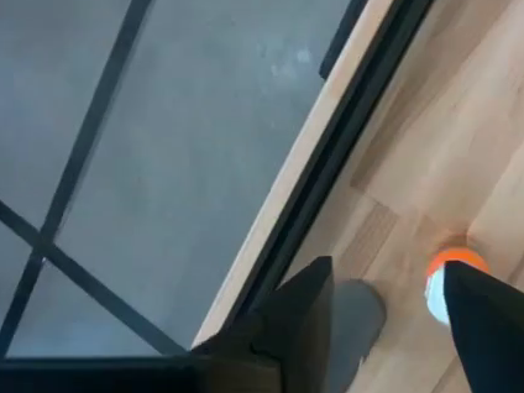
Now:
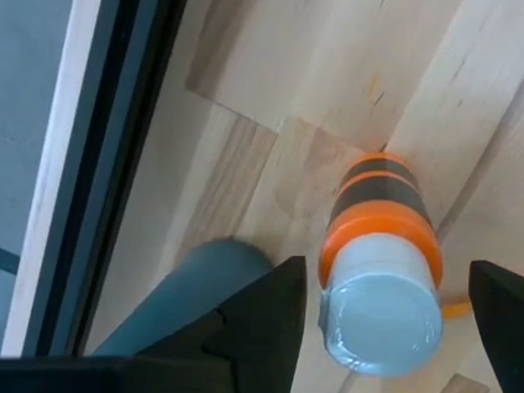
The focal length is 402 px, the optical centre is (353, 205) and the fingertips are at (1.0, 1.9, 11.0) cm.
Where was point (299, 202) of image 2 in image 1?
[407, 261]
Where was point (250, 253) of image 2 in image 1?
[370, 291]
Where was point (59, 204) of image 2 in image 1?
[264, 250]
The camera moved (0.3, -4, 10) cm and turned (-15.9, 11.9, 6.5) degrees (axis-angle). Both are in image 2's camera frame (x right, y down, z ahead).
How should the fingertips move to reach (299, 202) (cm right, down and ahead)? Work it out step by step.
In image 1: (407, 261)
Lens distortion: small
With the camera's turn undone = (407, 261) rotated by (15.9, -11.9, -6.5) degrees = (322, 147)
Shift in y = 147 − 202 = -55 px
Pixels from centre = 147 − 205 = -58 px
Depth = (focal length × move down − pixels from centre × move ahead) / shift = (402 × (-4) − (-58) × 10) / (-55) = (-1608 − (-580)) / (-55) = -1028 / (-55) = 18.7 cm
Right of the camera = (x − centre x) × depth / focal length = (299 − 353) × 18.7 / 402 = -2.5 cm
Down from the camera = (y − centre y) × depth / focal length = (202 − 205) × 18.7 / 402 = -0.1 cm
From the fingertips = (right, down, depth) − fingertips = (-2.5, -0.1, 18.7) − (1.0, 1.9, 11.0) = (-3.5, -2.0, 7.7) cm
Between the fingers? no
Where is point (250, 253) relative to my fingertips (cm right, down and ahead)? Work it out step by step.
In image 1: (370, 291)
Lens distortion: small
With the camera's turn undone = (370, 291) rotated by (15.9, -11.9, -6.5) degrees = (289, 181)
Shift in y = 181 − 253 = -72 px
Pixels from centre = 181 − 205 = -24 px
Depth = (focal length × move down − pixels from centre × move ahead) / shift = (402 × (-4) − (-24) × 10) / (-72) = (-1608 − (-240)) / (-72) = -1368 / (-72) = 19.0 cm
Right of the camera = (x − centre x) × depth / focal length = (250 − 353) × 19.0 / 402 = -4.9 cm
Down from the camera = (y − centre y) × depth / focal length = (253 − 205) × 19.0 / 402 = 2.3 cm
From the fingertips = (right, down, depth) − fingertips = (-4.9, 2.3, 19.0) − (1.0, 1.9, 11.0) = (-5.9, 0.4, 8.0) cm
Between the fingers? no
